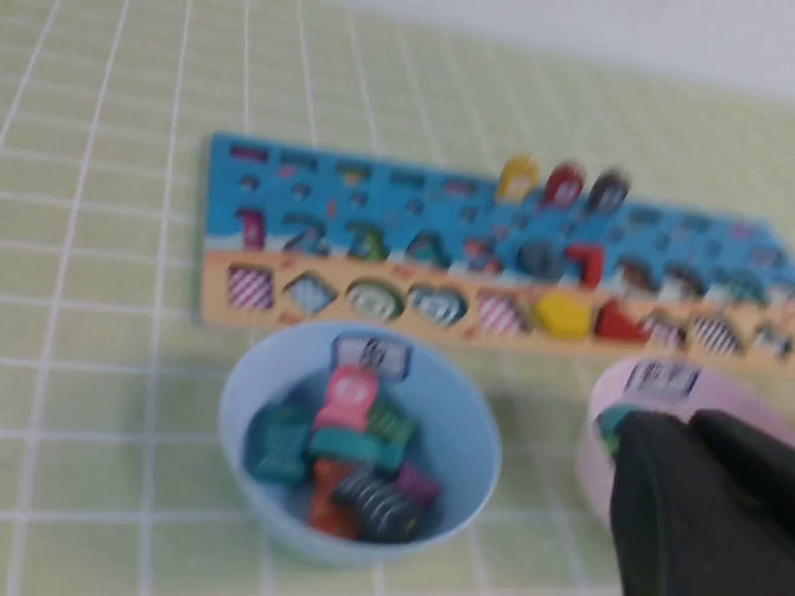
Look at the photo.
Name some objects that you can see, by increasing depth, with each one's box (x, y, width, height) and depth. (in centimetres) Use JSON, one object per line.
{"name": "black toy piece", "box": [332, 466, 89, 78], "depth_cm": 31.3}
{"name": "orange toy piece", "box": [308, 458, 52, 82], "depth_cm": 31.7}
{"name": "teal toy piece", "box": [308, 427, 73, 36], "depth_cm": 33.3}
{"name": "teal toy piece", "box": [243, 405, 69, 79], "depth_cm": 33.8}
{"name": "pink toy piece", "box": [395, 464, 47, 43], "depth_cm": 33.9}
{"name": "light blue bowl", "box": [219, 322, 283, 244], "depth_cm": 34.9}
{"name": "pink toy piece", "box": [314, 365, 65, 67], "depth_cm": 35.2}
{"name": "colorful wooden puzzle board", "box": [202, 133, 593, 236], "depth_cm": 45.4}
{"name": "yellow toy piece", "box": [533, 291, 60, 48], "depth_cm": 45.6}
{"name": "red toy piece", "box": [594, 298, 57, 45], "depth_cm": 46.8}
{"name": "red toy piece", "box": [565, 243, 39, 46], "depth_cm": 51.2}
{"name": "yellow toy piece", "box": [496, 154, 43, 48], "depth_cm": 53.1}
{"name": "red toy piece", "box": [542, 161, 43, 48], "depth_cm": 54.3}
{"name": "black toy piece", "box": [585, 169, 45, 45], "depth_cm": 55.3}

